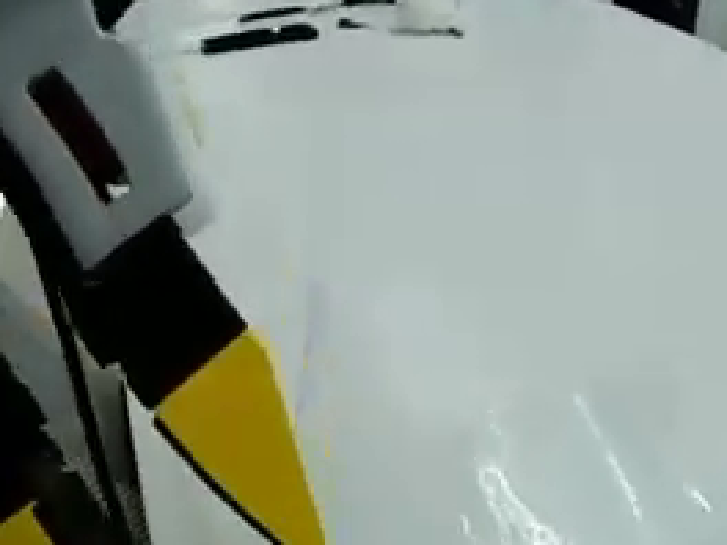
* **camera range to the spot at <486, 389> (cm):** 27
* **the spot at <384, 428>/the spot at <119, 240> farther from lens:** spot at <384, 428>
* **which farther the spot at <353, 535> or the spot at <419, 111>:** spot at <419, 111>
* **the spot at <139, 240> distance to camera (cm):** 9
